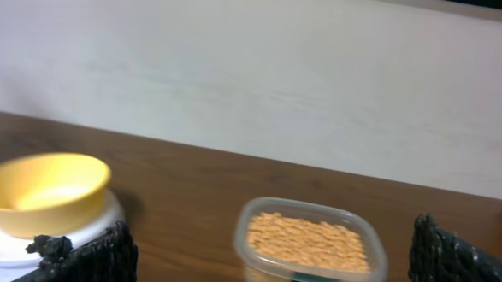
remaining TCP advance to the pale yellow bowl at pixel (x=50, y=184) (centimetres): 21.7
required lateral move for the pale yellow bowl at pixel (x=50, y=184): left
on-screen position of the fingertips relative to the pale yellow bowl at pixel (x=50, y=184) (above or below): below
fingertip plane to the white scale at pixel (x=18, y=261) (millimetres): 124
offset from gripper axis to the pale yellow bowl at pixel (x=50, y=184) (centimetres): left: 26.8, down: 10.5
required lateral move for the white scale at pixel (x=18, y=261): left
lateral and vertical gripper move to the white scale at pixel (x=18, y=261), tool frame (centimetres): left: 24.0, down: 13.5
